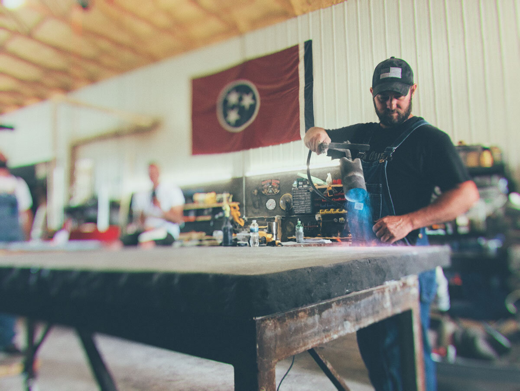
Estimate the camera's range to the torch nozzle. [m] 1.55 metres, roughly.
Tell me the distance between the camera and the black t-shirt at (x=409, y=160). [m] It's roughly 1.52 metres from the lens.
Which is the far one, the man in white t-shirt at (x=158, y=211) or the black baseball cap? I think the man in white t-shirt.
